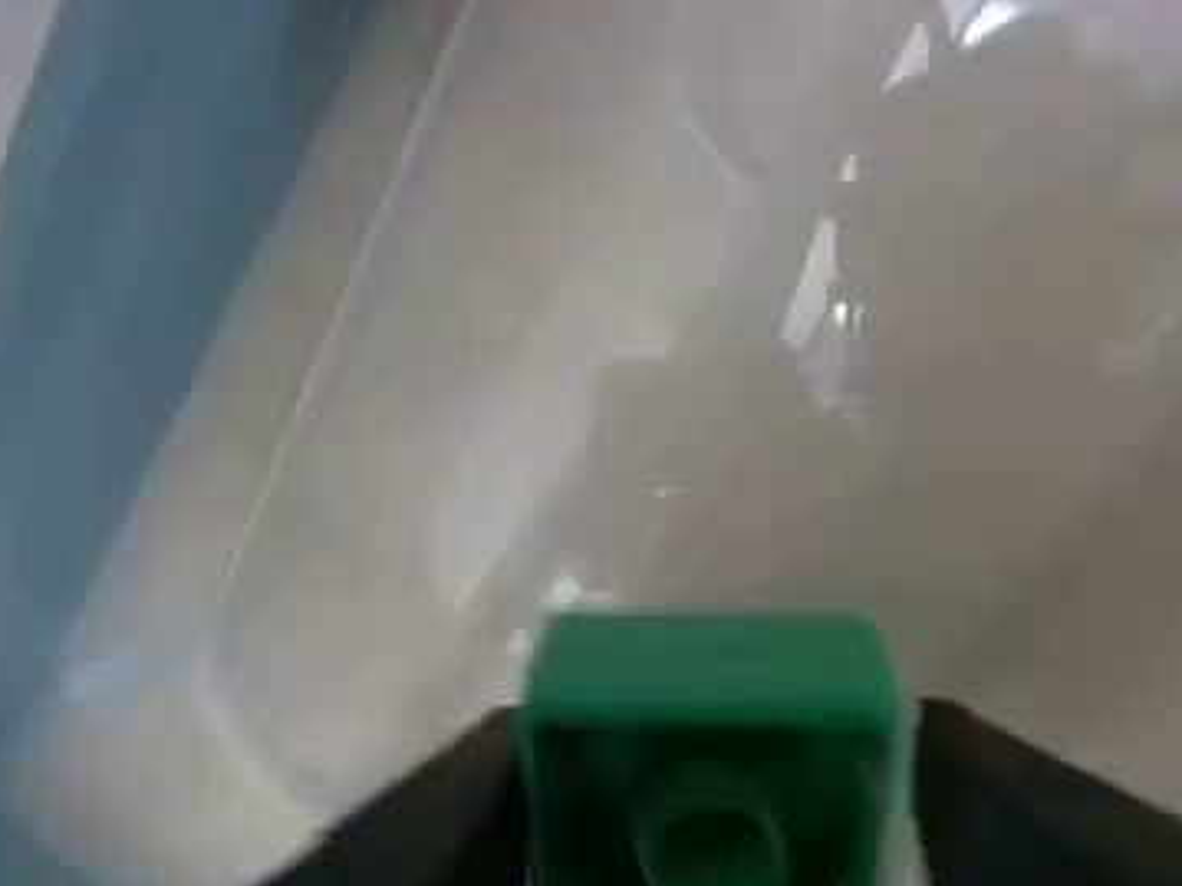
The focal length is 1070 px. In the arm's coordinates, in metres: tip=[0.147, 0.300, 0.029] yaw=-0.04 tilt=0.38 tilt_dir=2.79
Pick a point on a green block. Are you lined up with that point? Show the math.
Green block: at (709, 834)
Where the gripper would land: (720, 759)
Gap right in the picture ≈ 0.003 m
Gap up in the picture ≈ -0.001 m
Picture right, in the arm's axes = (cos(yaw), sin(yaw)) = (cos(-0.04), sin(-0.04)) = (0.999, -0.040)
Picture up, in the arm's axes = (-sin(yaw), cos(yaw)) = (0.040, 0.999)
Move = gap right · picture right + gap up · picture up = 0.003 · (0.999, -0.040) + (-0.001) · (0.040, 0.999) = (0.003, -0.001) m
Target = tip + move = (0.147, 0.300) + (0.003, -0.001) = (0.150, 0.299) m
Distance to move = √(0.003² + (-0.001)²) = 0.003 m
Lined up (within 0.02 m)? 0.003 < 0.02, so yes
